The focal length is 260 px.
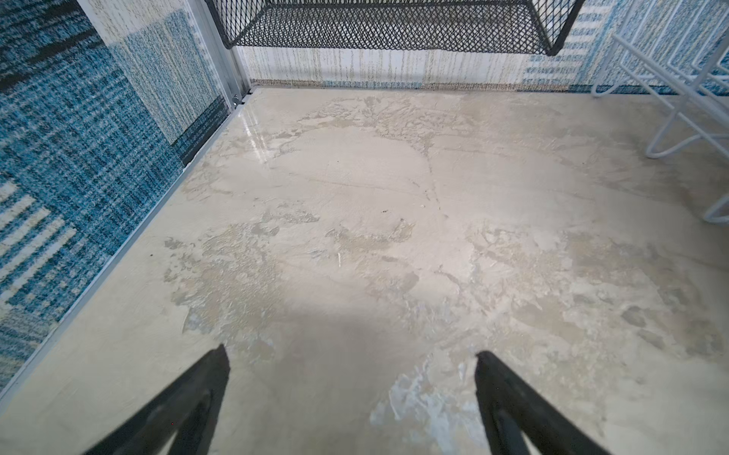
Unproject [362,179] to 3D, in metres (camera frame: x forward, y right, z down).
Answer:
(0.253, 0.013, -0.037)

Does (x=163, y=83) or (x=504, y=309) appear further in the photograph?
(x=163, y=83)

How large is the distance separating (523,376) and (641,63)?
0.419 metres

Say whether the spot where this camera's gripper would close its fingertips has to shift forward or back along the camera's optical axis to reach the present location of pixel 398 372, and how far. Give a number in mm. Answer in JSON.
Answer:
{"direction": "forward", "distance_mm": 56}

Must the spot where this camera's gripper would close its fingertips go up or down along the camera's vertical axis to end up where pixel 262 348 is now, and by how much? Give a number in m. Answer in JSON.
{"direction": "down", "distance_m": 0.026}

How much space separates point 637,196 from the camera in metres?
0.219

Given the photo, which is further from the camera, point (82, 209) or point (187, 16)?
point (187, 16)

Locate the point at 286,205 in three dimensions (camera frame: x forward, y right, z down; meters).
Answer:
(0.240, -0.059, -0.013)

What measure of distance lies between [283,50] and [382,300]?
385mm

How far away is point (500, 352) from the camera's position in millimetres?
153

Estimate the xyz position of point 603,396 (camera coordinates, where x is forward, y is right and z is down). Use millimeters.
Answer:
(138, 138, 90)

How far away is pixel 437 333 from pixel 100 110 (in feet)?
1.192

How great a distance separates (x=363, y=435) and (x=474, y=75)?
41.2 cm

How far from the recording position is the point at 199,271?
0.203 metres

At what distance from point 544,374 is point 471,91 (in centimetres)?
31.8

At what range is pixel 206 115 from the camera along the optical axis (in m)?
0.396

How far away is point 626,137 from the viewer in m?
0.265

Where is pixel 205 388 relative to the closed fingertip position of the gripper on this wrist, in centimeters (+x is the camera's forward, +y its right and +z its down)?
(-1.8, -4.2, -0.3)

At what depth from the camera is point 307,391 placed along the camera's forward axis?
0.484ft

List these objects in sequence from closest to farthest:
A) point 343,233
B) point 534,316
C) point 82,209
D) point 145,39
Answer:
point 534,316 → point 343,233 → point 82,209 → point 145,39

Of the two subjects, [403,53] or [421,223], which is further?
[403,53]

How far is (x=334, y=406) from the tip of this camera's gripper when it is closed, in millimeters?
68

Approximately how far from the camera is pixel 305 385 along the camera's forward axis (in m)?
0.149

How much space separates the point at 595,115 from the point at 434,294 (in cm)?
29.9

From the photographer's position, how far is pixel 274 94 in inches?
14.92

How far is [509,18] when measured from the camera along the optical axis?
10.85 inches

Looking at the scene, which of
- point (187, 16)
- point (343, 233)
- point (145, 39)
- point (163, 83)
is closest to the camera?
point (343, 233)
